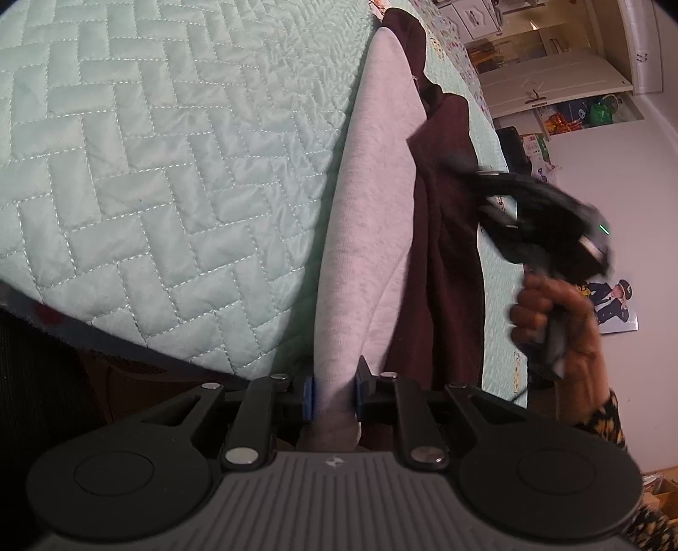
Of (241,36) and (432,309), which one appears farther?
(432,309)

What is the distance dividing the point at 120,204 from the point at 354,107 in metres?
0.183

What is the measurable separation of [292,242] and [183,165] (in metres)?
0.066

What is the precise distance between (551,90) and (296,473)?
3137mm

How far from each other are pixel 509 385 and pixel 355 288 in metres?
0.550

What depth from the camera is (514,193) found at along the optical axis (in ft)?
0.736

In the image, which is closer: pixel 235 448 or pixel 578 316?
pixel 235 448

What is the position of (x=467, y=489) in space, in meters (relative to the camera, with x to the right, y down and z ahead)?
(0.026, 0.039, 0.047)

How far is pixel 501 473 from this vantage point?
1.94 inches

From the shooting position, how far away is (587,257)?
8.40 inches

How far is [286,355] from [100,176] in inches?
4.60

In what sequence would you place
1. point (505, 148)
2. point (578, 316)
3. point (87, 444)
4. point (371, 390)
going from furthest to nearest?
point (505, 148) > point (578, 316) > point (371, 390) > point (87, 444)

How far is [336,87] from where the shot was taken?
0.203m

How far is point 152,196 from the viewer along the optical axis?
10.0cm

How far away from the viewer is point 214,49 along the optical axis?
12.2 centimetres

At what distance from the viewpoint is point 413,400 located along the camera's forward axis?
0.084m

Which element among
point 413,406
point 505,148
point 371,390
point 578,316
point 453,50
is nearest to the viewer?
point 413,406

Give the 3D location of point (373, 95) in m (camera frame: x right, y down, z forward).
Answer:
(0.031, -0.150, 0.211)

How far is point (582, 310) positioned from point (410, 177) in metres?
0.202

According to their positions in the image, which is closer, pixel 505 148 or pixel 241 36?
pixel 241 36

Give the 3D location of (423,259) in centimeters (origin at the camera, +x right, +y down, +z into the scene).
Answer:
(7.1, -2.2, 23.8)

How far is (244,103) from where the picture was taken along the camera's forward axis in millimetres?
136

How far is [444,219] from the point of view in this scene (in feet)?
0.899
